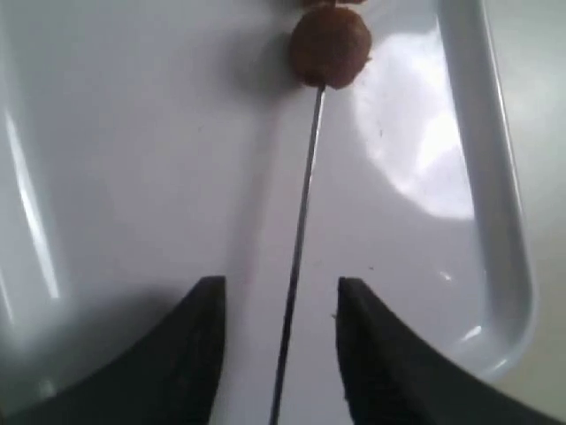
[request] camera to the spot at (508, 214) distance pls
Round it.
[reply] 0.19 metres
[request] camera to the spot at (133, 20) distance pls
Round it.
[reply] 0.12 metres
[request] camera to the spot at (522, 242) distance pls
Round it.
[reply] 0.19 metres
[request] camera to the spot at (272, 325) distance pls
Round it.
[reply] 0.14 metres
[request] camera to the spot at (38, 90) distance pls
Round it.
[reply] 0.11 metres
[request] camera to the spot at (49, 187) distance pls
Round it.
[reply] 0.11 metres
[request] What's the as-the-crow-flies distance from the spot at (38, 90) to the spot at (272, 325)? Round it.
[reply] 0.09 metres
